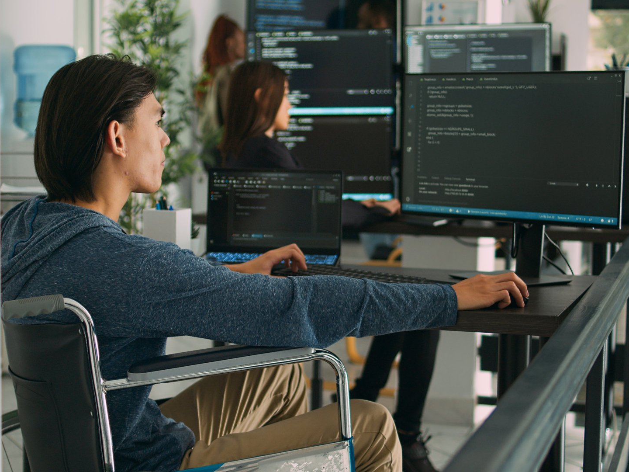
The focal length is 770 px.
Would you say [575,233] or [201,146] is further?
[201,146]

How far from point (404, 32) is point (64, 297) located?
7.10 ft

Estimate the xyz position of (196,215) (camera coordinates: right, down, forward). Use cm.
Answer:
(-40, -7, 257)

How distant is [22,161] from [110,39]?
0.97 metres

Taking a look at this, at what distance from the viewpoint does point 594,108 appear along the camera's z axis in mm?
1596

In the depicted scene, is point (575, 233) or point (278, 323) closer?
point (278, 323)

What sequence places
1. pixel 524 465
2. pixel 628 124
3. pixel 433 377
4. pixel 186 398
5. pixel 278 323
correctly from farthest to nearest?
pixel 433 377 > pixel 628 124 > pixel 186 398 > pixel 278 323 > pixel 524 465

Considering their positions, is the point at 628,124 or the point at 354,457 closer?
the point at 354,457

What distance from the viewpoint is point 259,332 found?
112 cm

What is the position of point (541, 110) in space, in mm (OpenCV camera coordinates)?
(488, -270, 1665)

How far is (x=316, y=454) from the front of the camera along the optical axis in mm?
1096

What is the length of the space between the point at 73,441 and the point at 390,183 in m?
1.80

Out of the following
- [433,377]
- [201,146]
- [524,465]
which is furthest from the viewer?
[201,146]

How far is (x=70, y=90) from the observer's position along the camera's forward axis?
1.23m

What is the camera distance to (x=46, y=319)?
43.2 inches

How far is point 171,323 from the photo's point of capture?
108 centimetres

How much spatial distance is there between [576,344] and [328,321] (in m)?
0.47

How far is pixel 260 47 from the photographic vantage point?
2956mm

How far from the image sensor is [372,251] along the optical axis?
4790 mm

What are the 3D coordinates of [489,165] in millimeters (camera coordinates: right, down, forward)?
(395, -160, 1751)

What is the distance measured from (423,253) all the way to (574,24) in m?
2.62

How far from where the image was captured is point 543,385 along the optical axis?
62 centimetres

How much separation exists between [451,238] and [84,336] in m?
2.26
